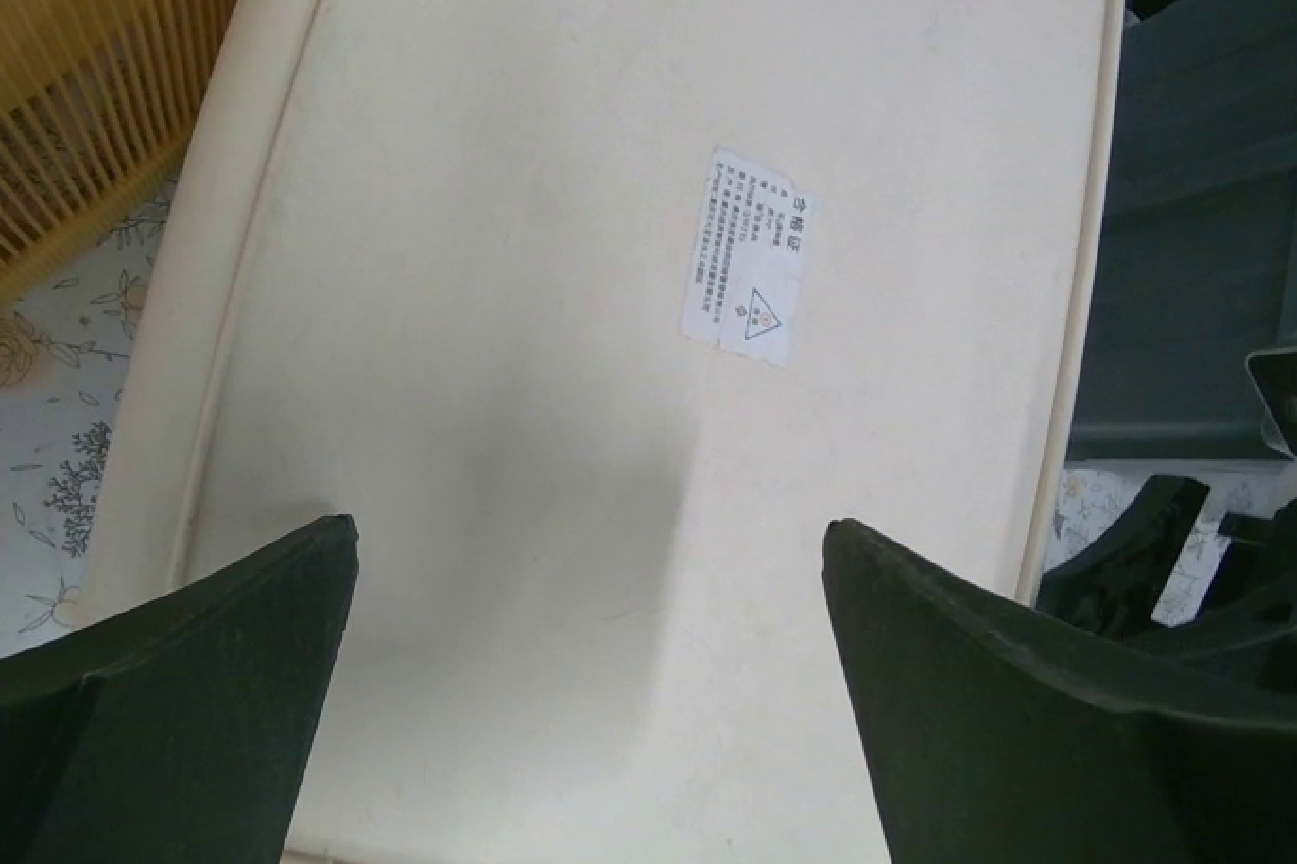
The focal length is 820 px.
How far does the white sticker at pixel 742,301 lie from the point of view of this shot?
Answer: 7.8 inches.
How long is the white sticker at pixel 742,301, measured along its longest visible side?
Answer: 1.8 inches.
